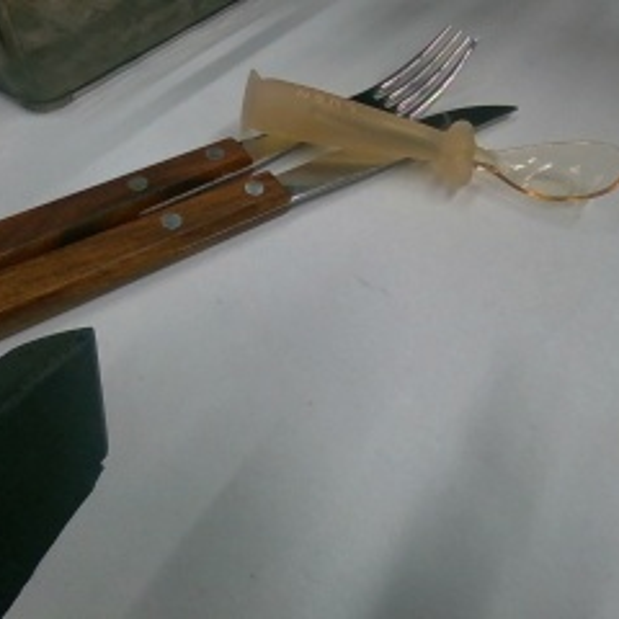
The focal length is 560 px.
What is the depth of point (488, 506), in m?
0.127
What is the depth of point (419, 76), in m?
0.233
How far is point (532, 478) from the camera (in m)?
0.132
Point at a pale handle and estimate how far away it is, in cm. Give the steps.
Pixel: (290, 109)
Edge pixels: (243, 103), (474, 157)
Apparent size = sqrt((474 - 243)**2 + (157 - 103)**2) = 237 px
Actual size ~ 7.8 cm
Distance from the camera = focal length * actual size / apparent size = 560 * 7.8 / 237 = 18.4 cm
